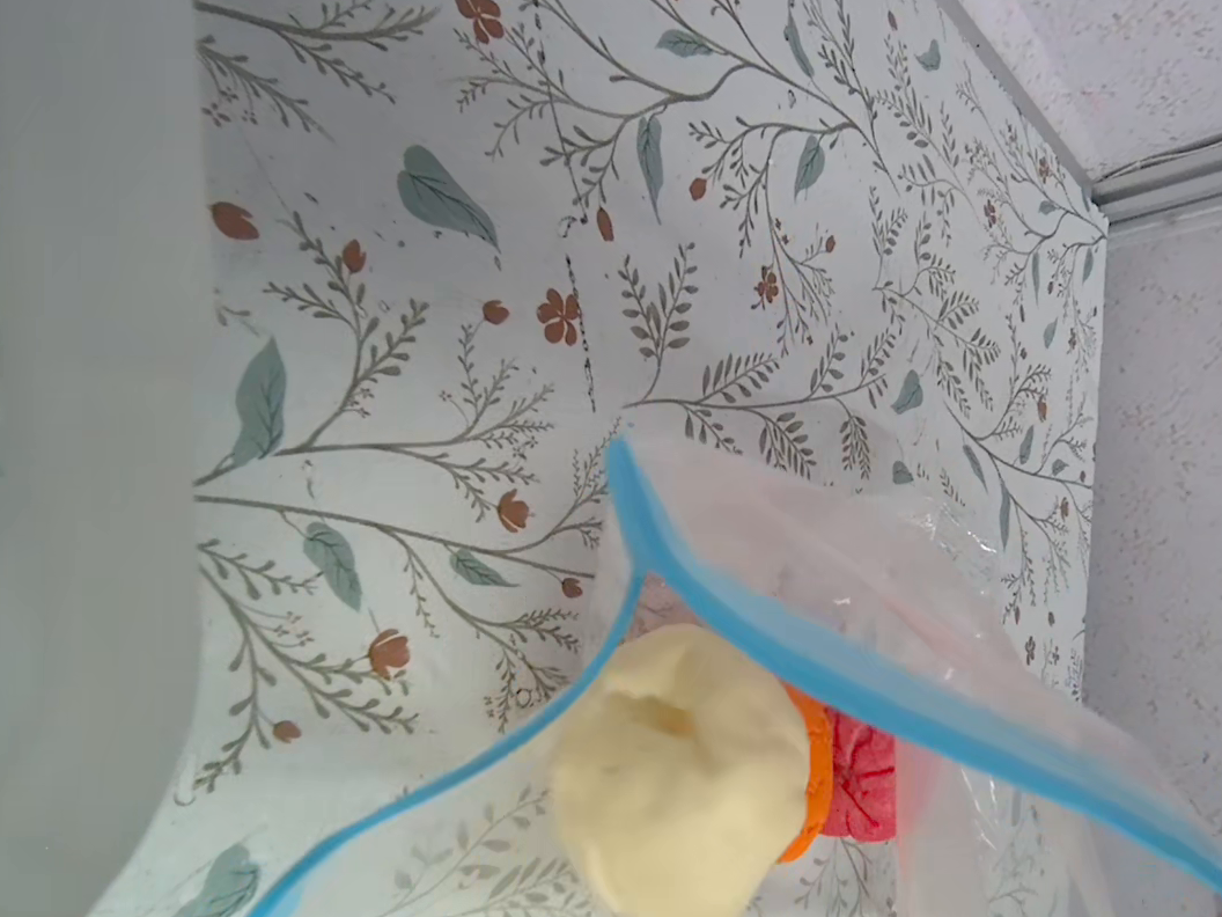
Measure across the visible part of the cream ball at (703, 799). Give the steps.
True size ≈ 7.4 cm
Edge pixels: (577, 702), (781, 860)
Apparent size = √((781 − 577)² + (860 − 702)²) = 258 px
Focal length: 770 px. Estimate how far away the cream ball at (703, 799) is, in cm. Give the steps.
Distance from the camera = focal length × true size ÷ apparent size = 770 × 7.4 ÷ 258 = 22.1 cm
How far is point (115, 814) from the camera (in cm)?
8.2
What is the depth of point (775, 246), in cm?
32.2
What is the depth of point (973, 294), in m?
0.448
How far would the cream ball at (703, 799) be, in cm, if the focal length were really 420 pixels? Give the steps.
Distance from the camera = focal length × true size ÷ apparent size = 420 × 7.4 ÷ 258 = 12.0 cm
